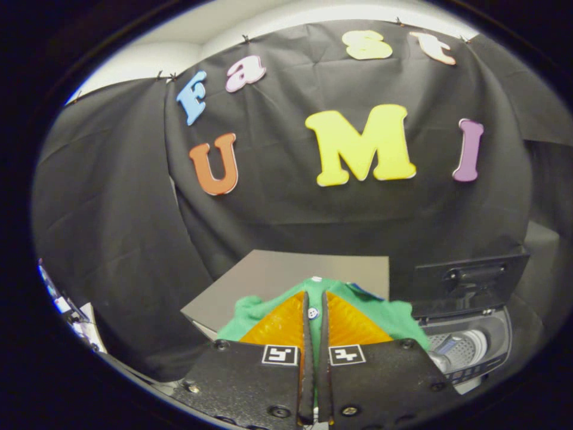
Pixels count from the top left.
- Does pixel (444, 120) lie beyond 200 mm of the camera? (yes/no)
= Yes
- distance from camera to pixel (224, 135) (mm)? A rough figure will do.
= 804
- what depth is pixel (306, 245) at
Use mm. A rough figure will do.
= 886
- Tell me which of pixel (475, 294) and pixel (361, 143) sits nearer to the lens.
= pixel (475, 294)
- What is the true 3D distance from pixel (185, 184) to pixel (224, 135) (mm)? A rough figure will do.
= 372
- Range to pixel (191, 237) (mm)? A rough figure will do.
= 1039
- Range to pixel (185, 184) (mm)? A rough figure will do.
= 955
